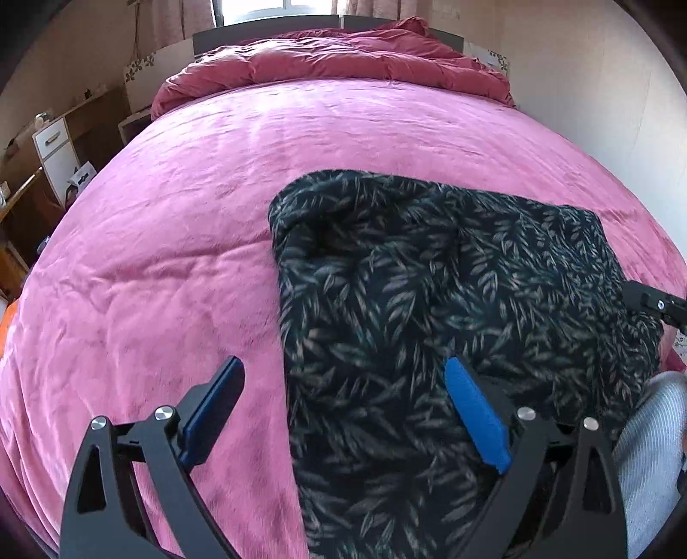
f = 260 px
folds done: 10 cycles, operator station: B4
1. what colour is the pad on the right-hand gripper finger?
The pad on the right finger is blue.
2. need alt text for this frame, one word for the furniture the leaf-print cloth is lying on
Bed
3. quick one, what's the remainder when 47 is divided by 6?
The remainder is 5, since 6 times 7 is 42.
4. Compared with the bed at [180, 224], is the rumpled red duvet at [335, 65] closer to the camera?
no
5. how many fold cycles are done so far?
10 cycles
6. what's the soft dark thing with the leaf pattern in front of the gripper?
a piece of folded fabric
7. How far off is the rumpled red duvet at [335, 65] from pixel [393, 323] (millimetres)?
1079 millimeters
